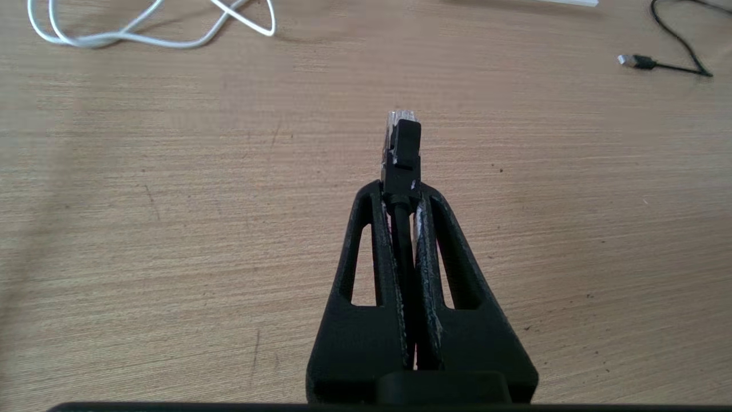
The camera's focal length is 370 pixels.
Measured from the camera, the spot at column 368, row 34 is 25 cm away.
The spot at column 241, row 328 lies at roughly 15 cm from the camera.
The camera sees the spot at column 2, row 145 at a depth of 17 cm.
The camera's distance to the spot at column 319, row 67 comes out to 23 cm.
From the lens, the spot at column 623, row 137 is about 26 cm away.
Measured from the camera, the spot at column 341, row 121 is 22 cm away.
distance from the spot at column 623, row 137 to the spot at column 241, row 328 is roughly 28 cm
